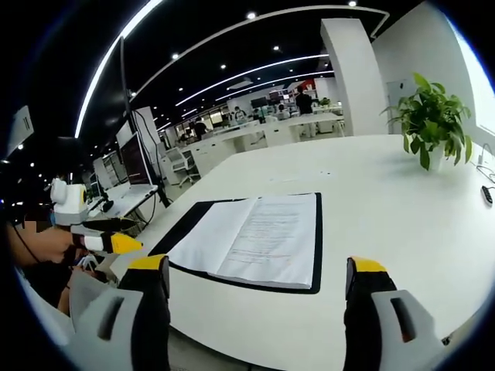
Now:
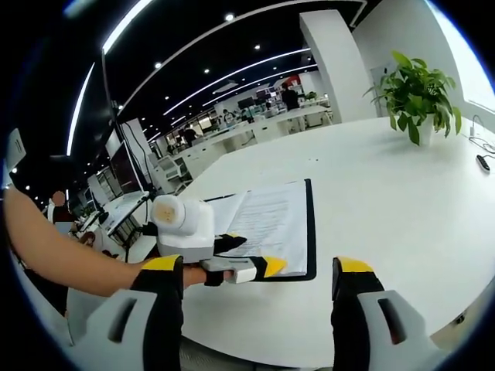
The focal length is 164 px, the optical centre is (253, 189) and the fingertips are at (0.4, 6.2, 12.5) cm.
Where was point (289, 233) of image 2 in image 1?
[297, 246]
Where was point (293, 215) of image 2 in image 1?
[302, 228]
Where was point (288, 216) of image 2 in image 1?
[298, 228]
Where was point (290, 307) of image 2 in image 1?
[293, 315]
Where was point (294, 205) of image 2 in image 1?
[304, 219]
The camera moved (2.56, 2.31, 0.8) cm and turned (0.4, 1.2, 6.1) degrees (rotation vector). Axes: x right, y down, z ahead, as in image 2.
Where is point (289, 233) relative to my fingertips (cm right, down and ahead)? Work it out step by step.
In image 1: (297, 246)
Lens distortion: too large to triangulate
Estimated depth ≈ 30.0 cm
Right of the camera ≈ 6.7 cm
Down from the camera ≈ 8.3 cm
From the fingertips = (right, down, depth) - fingertips = (6.7, 8.3, 30.0) - (0.4, 6.2, 12.5) = (6.3, 2.1, 17.5) cm
Between the fingers? no
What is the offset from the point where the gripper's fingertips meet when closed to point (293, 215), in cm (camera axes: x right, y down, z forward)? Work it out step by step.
In image 1: (302, 228)
Lens distortion: small
With the camera's turn undone = (302, 228) rotated by (-0.4, -1.2, -6.1) degrees = (302, 224)
Disparity in x = 302 - 293 = 9 px, too small to triangulate
Estimated depth ≈ 34.4 cm
Right of the camera ≈ 8.6 cm
Down from the camera ≈ 5.6 cm
From the fingertips = (right, down, depth) - fingertips = (8.6, 5.6, 34.4) - (0.4, 6.2, 12.5) = (8.2, -0.6, 21.9) cm
Between the fingers? no
